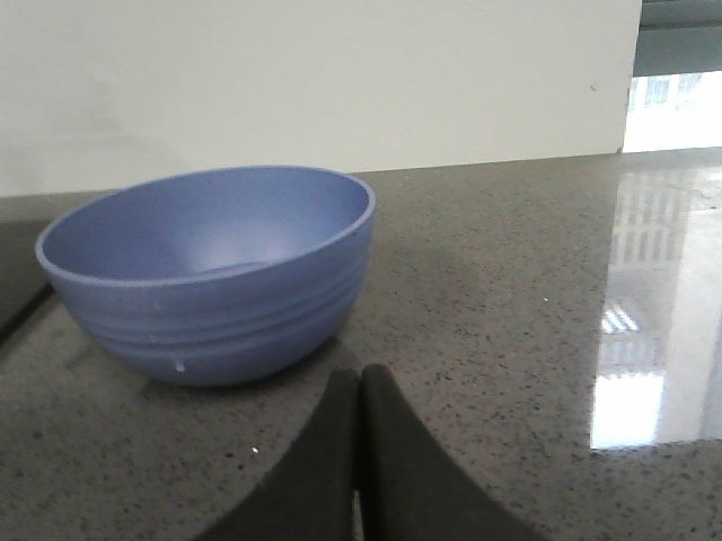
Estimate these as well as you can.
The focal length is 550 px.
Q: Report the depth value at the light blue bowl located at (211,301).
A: Around 195 mm.
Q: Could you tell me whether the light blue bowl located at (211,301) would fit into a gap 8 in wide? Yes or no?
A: yes
